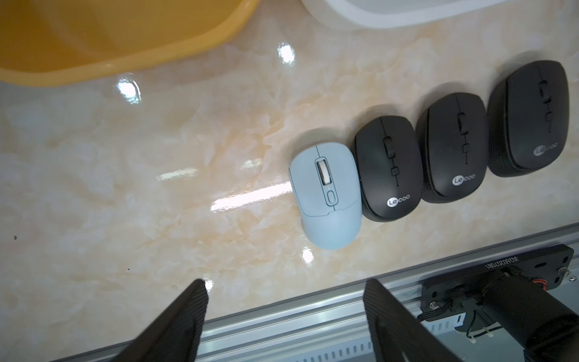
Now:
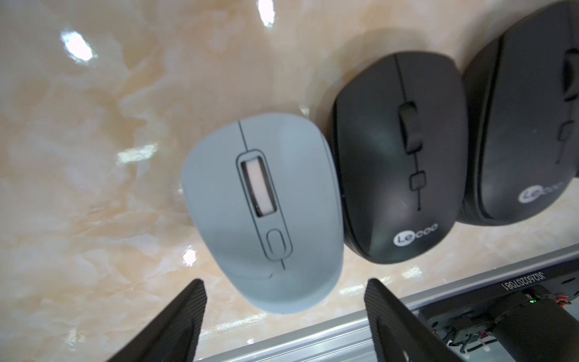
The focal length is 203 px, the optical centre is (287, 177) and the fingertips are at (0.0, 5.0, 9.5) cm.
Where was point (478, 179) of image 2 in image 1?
[429, 173]
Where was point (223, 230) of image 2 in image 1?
[308, 190]
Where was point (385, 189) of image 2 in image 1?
[379, 175]
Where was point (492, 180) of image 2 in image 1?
[437, 174]
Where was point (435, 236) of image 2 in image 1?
[411, 203]
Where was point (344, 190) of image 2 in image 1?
[360, 177]
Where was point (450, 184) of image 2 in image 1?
[413, 174]
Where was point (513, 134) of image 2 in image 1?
[441, 151]
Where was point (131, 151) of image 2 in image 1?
[262, 160]
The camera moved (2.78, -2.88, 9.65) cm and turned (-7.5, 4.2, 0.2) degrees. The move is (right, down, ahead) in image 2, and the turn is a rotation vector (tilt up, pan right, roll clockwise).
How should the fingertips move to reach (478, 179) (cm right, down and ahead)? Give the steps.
In image 1: (429, 173)
Lens distortion: small
Without the rotation = (429, 173) rotated by (7.5, -4.2, -0.2) degrees = (409, 147)
Disparity in x = 409 - 478 = -69 px
Pixels from centre = 409 - 287 = 122 px
Depth = (focal length × move right - pixels from centre × move ahead) / disparity = (203 × 2.78 - 122 × 9.65) / (-69) = (564.34 - 1177.3) / (-69) = -612.96 / (-69) = 8.9 cm
Right of the camera = (x - centre x) × depth / focal length = (478 - 287) × 8.9 / 203 = 8.4 cm
Down from the camera = (y - centre y) × depth / focal length = (179 - 177) × 8.9 / 203 = 0.1 cm
Offset = (right, down, depth) - fingertips = (8.4, 0.1, 8.9) - (0.0, 5.0, 9.5) = (8.4, -4.9, -0.6) cm
Would closing now pinch that exact spot? no
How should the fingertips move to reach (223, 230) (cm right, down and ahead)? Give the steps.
In image 1: (308, 190)
Lens distortion: small
Without the rotation = (308, 190) rotated by (7.5, -4.2, -0.2) degrees = (293, 163)
Disparity in x = 293 - 223 = 70 px
Pixels from centre = 293 - 287 = 6 px
Depth = (focal length × move right - pixels from centre × move ahead) / disparity = (203 × 2.78 - 6 × 9.65) / 70 = (564.34 - 57.9) / 70 = 506.44 / 70 = 7.2 cm
Right of the camera = (x - centre x) × depth / focal length = (223 - 287) × 7.2 / 203 = -2.3 cm
Down from the camera = (y - centre y) × depth / focal length = (230 - 177) × 7.2 / 203 = 1.9 cm
Offset = (right, down, depth) - fingertips = (-2.3, 1.9, 7.2) - (0.0, 5.0, 9.5) = (-2.3, -3.1, -2.3) cm
Would closing now pinch that exact spot? no
